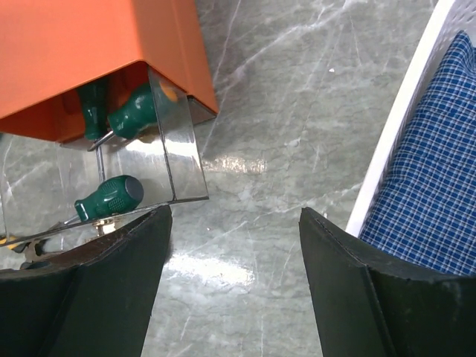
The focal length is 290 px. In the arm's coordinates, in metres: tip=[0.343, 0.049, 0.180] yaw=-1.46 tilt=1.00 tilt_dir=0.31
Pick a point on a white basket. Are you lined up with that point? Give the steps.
White basket: pixel (454, 16)
Where the gripper would land if lowered vertically: (287, 208)
Offset right in the picture ≈ 0.140 m
Offset up in the picture ≈ 0.145 m
Picture right, in the arm's axes = (cos(yaw), sin(yaw)) = (cos(-1.46), sin(-1.46)) = (0.111, -0.994)
Picture up, in the arm's axes = (-sin(yaw), cos(yaw)) = (0.994, 0.111)
Move = offset right · picture right + offset up · picture up = 0.140 · (0.111, -0.994) + 0.145 · (0.994, 0.111) = (0.160, -0.123) m
Target = tip + move = (0.343, 0.049) + (0.160, -0.123) = (0.503, -0.074) m
Length of the move = √(0.160² + (-0.123)²) = 0.202 m
Lined up (within 0.02 m)? 0.202 ≥ 0.02, so no
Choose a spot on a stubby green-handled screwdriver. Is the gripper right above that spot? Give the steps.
Stubby green-handled screwdriver: pixel (136, 115)
Where the gripper would land if lowered vertically: (287, 208)
Offset right in the picture ≈ -0.110 m
Offset up in the picture ≈ 0.080 m
Picture right, in the arm's axes = (cos(yaw), sin(yaw)) = (cos(-1.46), sin(-1.46)) = (0.111, -0.994)
Picture up, in the arm's axes = (-sin(yaw), cos(yaw)) = (0.994, 0.111)
Move = offset right · picture right + offset up · picture up = -0.110 · (0.111, -0.994) + 0.080 · (0.994, 0.111) = (0.067, 0.118) m
Target = tip + move = (0.343, 0.049) + (0.067, 0.118) = (0.410, 0.167) m
Length of the move = √(0.067² + 0.118²) = 0.136 m
Lined up (within 0.02 m)? 0.136 ≥ 0.02, so no
